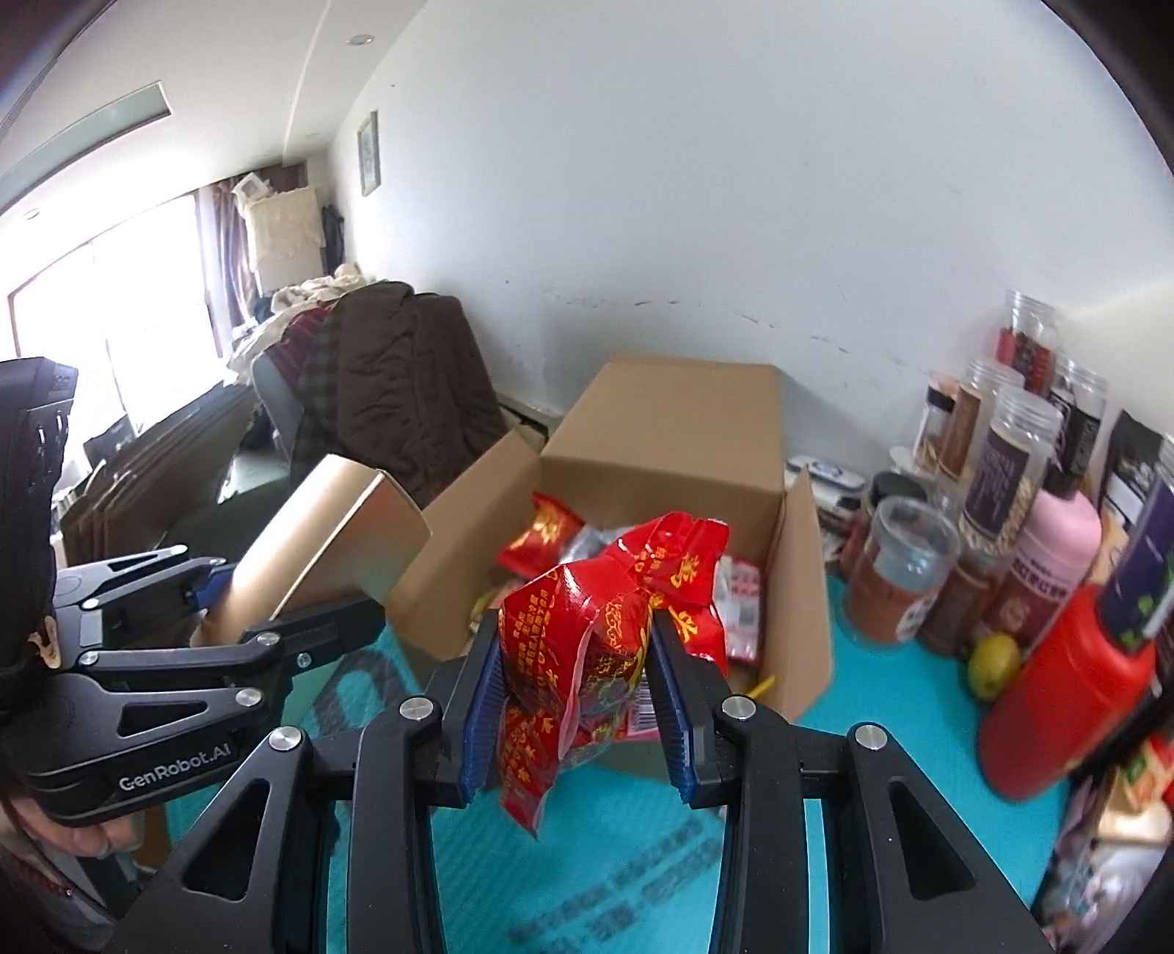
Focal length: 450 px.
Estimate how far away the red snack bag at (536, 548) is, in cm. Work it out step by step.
Real span ≈ 6.3 cm
Opposite edges: (521, 576), (561, 503)
Span in the image = √((561 − 521)² + (576 − 503)²) = 83 px
Depth = focal length × real span ÷ span in the image = 450 × 6.3 ÷ 83 = 34.2 cm
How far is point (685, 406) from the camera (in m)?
0.470
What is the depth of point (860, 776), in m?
0.053
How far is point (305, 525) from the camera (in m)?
0.136
